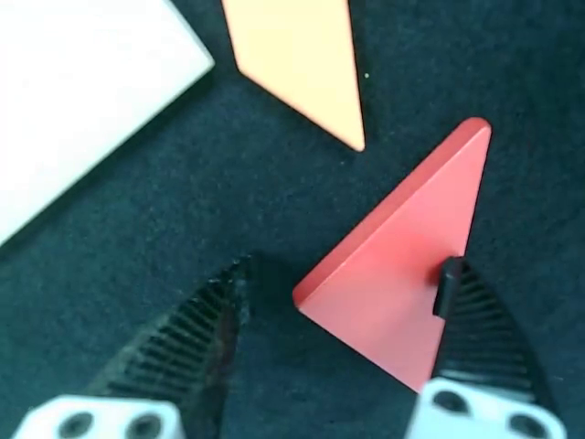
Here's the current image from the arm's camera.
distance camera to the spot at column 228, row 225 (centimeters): 12
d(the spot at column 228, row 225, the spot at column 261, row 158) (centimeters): 2
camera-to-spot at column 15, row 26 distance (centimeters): 9
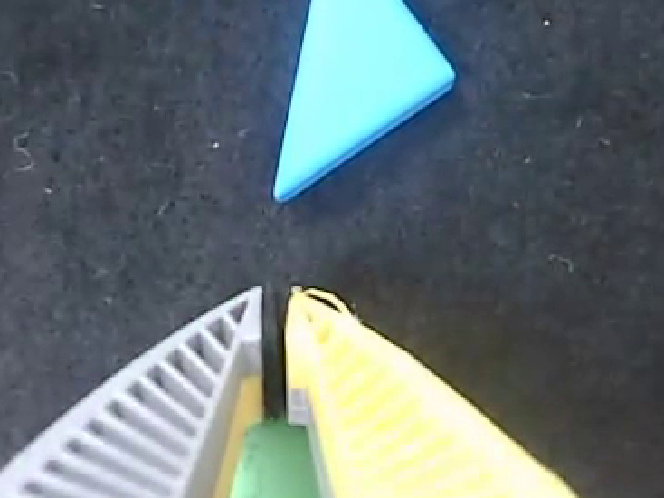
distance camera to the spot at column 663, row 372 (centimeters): 13
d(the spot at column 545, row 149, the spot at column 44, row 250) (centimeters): 8
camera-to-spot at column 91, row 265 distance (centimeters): 14
